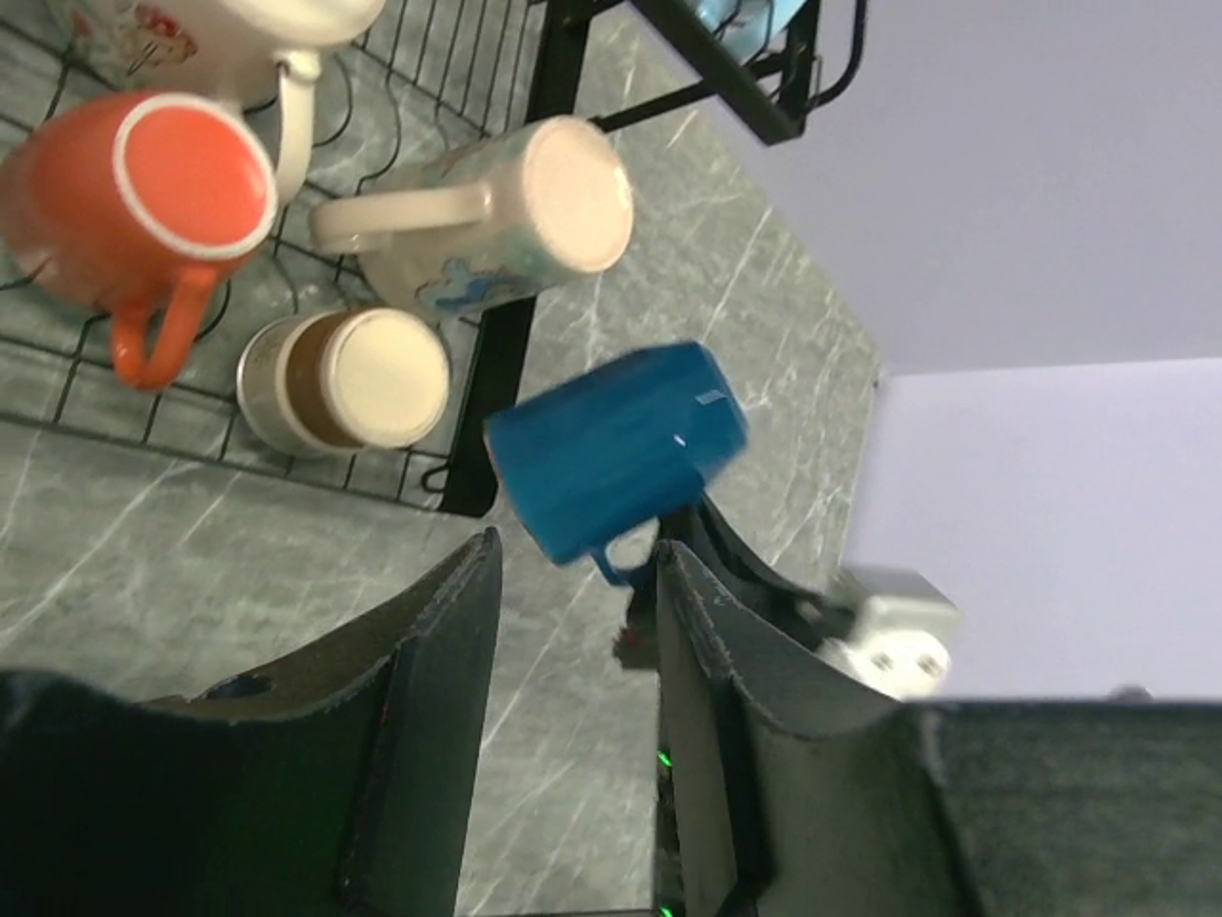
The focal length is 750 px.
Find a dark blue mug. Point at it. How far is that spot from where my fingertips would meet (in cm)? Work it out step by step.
Where the fingertips would meet: at (578, 552), depth ≈ 14.9 cm
Dark blue mug: at (621, 447), depth ≈ 33.5 cm
Forward = object depth - fingertip depth = 33.5 - 14.9 = 18.6 cm
Right of the fingertips ≈ 1.2 cm
Down from the fingertips ≈ -2.5 cm
Total distance = sqrt(forward^2 + right^2 + down^2) = sqrt(18.6^2 + 1.2^2 + (-2.5)^2) = 18.8 cm
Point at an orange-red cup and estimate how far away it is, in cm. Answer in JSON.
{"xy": [138, 199], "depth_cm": 25.4}
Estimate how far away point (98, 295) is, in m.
0.300
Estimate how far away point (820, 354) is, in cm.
89.6
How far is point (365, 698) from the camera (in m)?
0.072
